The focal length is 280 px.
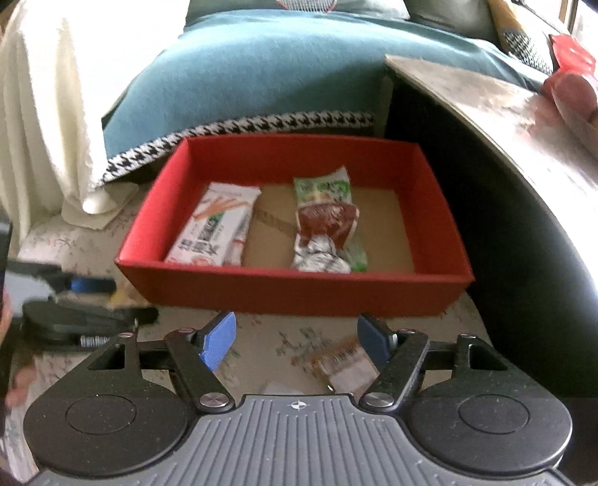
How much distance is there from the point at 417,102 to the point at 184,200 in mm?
290

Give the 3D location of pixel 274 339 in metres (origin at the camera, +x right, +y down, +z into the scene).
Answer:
(-0.022, 0.075, 0.238)

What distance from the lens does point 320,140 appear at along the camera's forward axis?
11.66 inches

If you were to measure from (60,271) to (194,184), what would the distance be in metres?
0.194

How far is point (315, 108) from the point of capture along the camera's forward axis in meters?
0.316

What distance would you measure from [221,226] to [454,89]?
0.300 meters

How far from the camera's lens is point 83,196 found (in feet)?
0.851

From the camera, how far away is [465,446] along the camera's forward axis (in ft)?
0.122

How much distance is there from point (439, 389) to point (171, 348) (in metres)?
0.077

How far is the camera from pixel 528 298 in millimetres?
172

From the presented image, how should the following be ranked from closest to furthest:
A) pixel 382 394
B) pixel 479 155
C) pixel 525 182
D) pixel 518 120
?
pixel 382 394
pixel 525 182
pixel 479 155
pixel 518 120

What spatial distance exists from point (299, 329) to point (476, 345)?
7.22 inches

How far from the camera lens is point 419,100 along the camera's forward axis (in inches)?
10.07

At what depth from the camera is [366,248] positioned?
11.45 inches

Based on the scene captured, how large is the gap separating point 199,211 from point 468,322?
12.26 inches

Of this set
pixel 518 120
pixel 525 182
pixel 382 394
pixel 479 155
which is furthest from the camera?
pixel 518 120

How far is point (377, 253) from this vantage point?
0.942 feet

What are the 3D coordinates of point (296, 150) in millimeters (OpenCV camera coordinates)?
(-4, -119, 307)

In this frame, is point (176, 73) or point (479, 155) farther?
point (176, 73)

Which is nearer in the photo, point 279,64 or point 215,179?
point 279,64

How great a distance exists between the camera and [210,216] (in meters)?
0.286

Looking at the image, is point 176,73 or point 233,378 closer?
point 233,378

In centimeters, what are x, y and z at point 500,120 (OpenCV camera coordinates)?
(20.9, -13.9, 21.0)
